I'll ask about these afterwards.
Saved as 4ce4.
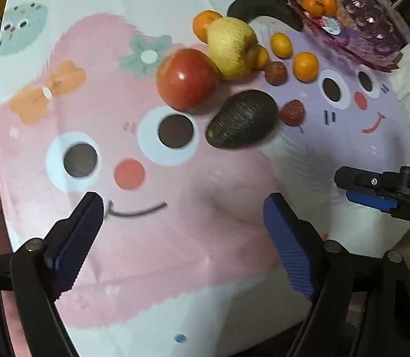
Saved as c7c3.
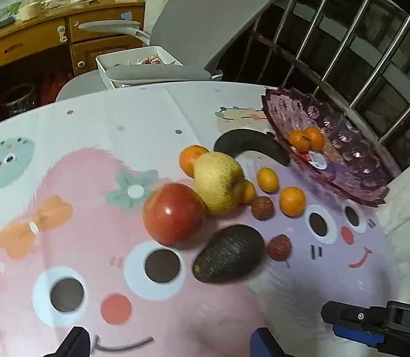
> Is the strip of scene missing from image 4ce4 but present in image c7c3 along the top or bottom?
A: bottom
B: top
B
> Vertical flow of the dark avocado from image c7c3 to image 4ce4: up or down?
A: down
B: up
B
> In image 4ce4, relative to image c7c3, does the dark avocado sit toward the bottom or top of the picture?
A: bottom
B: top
B
